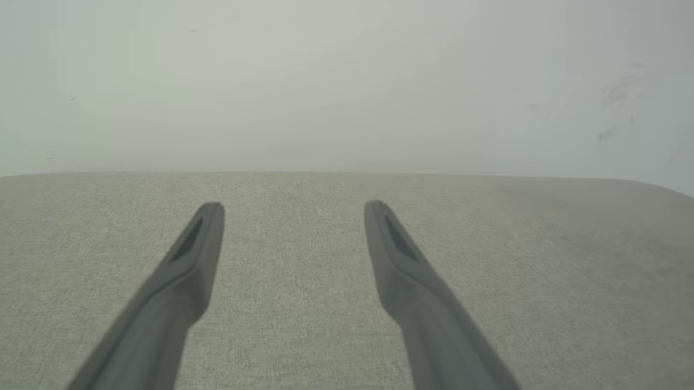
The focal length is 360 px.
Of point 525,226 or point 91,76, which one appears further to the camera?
point 91,76

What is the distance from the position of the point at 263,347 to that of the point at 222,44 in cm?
50.6

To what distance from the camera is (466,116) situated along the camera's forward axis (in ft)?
2.40

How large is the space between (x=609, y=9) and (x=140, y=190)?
2.813ft

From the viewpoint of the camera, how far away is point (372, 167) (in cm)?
74.0

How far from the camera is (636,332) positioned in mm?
296

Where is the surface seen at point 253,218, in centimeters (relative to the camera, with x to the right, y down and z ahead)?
(-9.7, 2.4, 36.3)

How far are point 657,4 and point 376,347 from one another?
86.4 cm

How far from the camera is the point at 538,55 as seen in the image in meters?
0.70

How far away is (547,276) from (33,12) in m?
0.77

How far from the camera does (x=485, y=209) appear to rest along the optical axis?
1.455ft

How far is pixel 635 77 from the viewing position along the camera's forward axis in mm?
771

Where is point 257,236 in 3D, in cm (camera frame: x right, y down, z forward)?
(-8.6, 4.0, 33.5)

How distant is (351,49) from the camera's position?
24.29 inches

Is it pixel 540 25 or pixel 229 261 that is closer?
pixel 229 261

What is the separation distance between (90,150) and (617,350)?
0.78 metres

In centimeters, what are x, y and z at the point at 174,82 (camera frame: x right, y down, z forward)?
(-29.6, -19.5, 57.9)

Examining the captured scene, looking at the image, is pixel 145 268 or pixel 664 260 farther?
pixel 664 260

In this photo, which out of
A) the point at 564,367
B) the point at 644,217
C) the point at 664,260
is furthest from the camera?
the point at 644,217

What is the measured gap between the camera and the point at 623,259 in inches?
15.13

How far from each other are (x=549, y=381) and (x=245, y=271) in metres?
0.23

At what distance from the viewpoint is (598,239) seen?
413 mm

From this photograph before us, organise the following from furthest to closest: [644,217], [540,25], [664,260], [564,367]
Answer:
[540,25] > [644,217] > [664,260] > [564,367]
